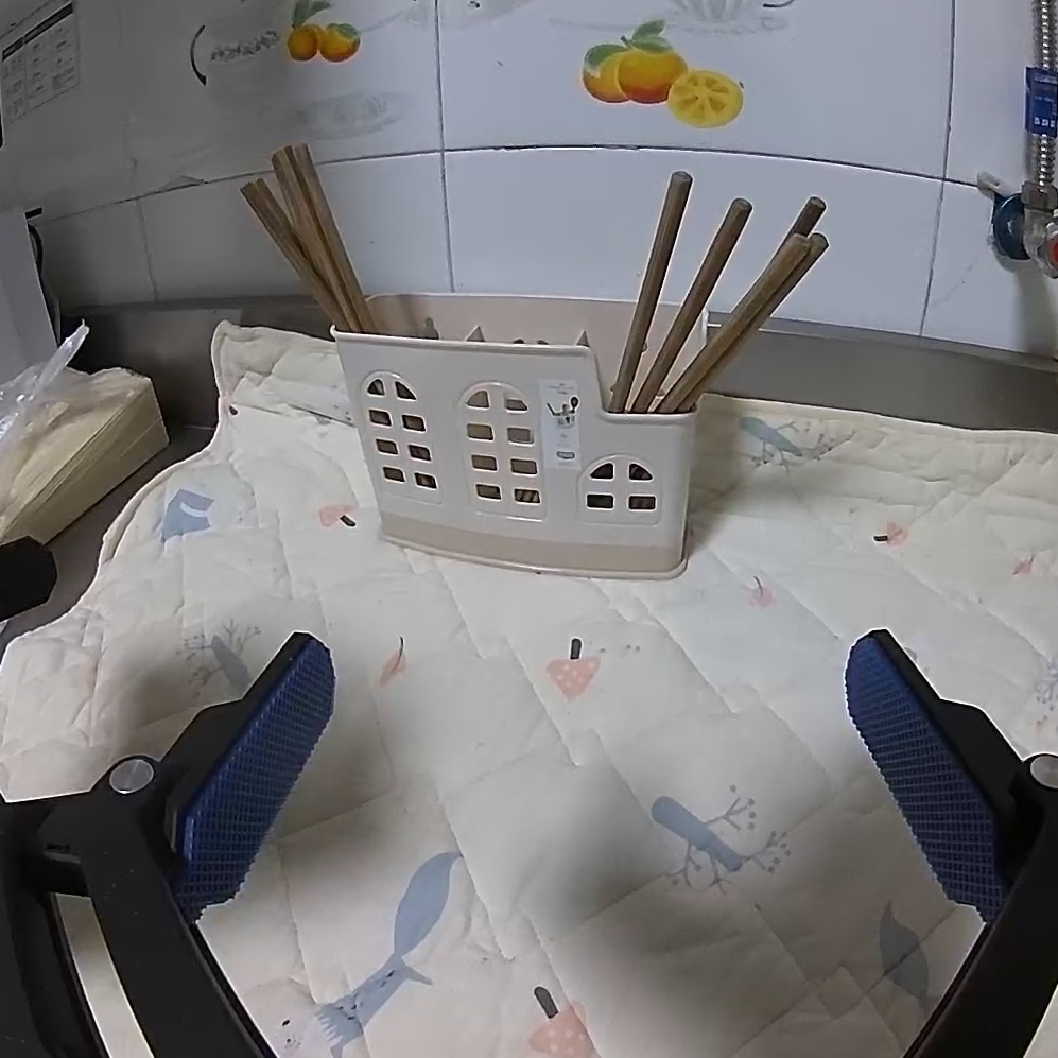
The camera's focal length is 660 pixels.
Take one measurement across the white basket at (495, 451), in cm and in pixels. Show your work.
True size ≈ 15.4 cm
Edges: (504, 564), (518, 297)
Size in pixels = √((518 - 504)² + (564 - 297)²) = 267 px
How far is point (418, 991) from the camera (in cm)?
17.2
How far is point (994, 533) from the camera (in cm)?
37.7
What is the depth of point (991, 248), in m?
0.351
